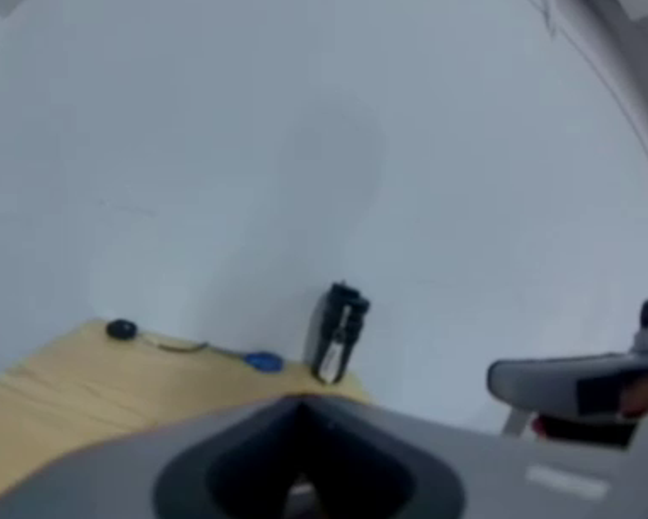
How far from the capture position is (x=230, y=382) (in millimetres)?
389

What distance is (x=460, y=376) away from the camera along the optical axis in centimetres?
65.9

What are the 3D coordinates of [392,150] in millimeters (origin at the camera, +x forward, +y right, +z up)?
(527, 148, 233)

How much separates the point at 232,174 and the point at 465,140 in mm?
550

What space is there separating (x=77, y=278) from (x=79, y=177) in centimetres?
20.7

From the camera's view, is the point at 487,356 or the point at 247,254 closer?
the point at 247,254

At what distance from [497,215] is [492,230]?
45 mm

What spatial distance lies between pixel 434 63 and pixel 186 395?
2.823 ft

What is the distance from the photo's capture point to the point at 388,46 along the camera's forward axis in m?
0.497

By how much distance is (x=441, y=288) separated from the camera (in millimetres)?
600

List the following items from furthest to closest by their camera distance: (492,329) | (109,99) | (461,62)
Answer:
(492,329)
(461,62)
(109,99)

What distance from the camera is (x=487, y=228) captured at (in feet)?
2.025

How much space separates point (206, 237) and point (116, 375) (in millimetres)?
286

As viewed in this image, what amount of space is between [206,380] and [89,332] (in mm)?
256

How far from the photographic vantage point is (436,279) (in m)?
0.592

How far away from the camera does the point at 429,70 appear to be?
52.8 centimetres

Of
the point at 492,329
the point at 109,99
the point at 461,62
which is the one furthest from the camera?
the point at 492,329

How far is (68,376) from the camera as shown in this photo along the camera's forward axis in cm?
23.9

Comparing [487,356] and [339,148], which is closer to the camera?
[339,148]

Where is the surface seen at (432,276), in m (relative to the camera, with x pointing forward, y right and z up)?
(0.589, 0.257, -0.039)

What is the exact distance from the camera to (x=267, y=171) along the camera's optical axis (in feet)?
1.537

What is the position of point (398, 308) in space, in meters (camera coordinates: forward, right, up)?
(0.575, 0.172, -0.112)

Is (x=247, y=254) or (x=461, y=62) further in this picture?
(x=461, y=62)
